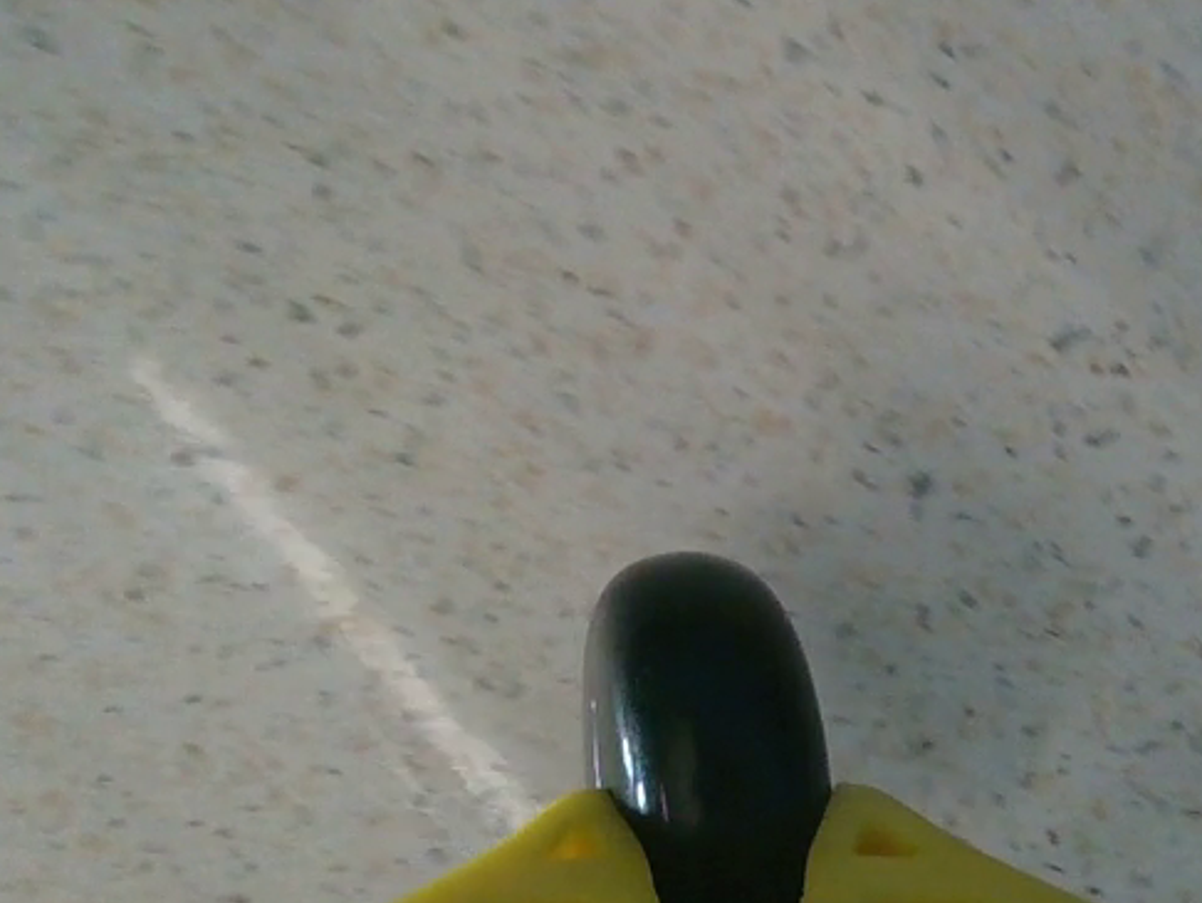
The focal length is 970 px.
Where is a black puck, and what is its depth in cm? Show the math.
Position in the image: (706, 755)
Edges: (623, 810), (826, 769)
Size in pixels = √((826 − 623)² + (810 − 769)²) = 207 px
Physical size ≈ 1.9 cm
Depth = focal length × physical size ÷ size in pixels = 970 × 1.9 ÷ 207 = 8.9 cm
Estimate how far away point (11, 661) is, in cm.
18.1
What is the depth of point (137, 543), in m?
0.175
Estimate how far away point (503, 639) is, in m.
0.166
